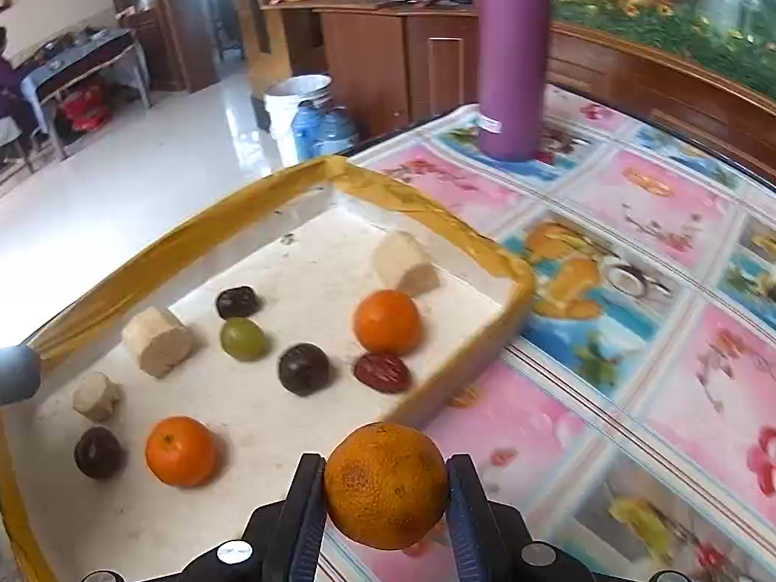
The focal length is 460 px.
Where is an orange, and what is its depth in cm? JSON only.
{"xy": [385, 474], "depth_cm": 10.4}
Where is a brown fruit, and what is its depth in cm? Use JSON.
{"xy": [381, 370], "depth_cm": 22.8}
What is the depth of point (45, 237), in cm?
189.2
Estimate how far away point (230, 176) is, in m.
1.977
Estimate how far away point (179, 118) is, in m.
2.668
